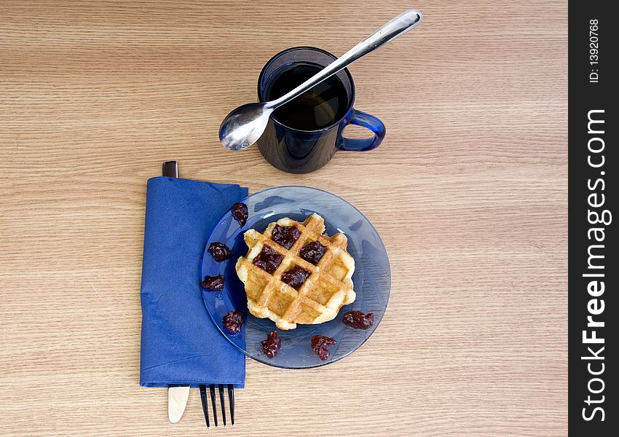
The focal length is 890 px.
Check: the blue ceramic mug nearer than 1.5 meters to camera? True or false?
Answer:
true
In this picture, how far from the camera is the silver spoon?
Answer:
~0.710 meters
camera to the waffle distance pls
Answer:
~0.740 meters
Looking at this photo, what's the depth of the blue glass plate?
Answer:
~0.738 meters
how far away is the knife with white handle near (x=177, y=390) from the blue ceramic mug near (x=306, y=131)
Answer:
~0.239 meters
